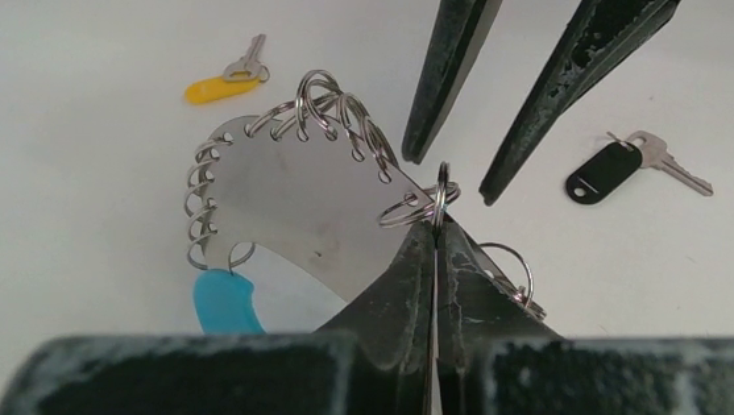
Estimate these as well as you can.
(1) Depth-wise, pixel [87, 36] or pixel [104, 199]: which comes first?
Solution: Depth-wise, of pixel [87, 36] and pixel [104, 199], the nearer is pixel [104, 199].
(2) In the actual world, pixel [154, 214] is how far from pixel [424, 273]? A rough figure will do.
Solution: The real-world distance between pixel [154, 214] and pixel [424, 273] is approximately 249 millimeters.
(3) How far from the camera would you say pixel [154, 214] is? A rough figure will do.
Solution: From the lens, pixel [154, 214] is about 324 millimeters away.
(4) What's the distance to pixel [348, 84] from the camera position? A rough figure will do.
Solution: The photo places pixel [348, 84] at a depth of 362 millimeters.
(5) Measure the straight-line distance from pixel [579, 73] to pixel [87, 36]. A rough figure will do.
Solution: Taking depth into account, pixel [579, 73] and pixel [87, 36] are 420 millimeters apart.
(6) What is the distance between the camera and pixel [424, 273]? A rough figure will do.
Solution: In camera coordinates, pixel [424, 273] has a depth of 108 millimeters.
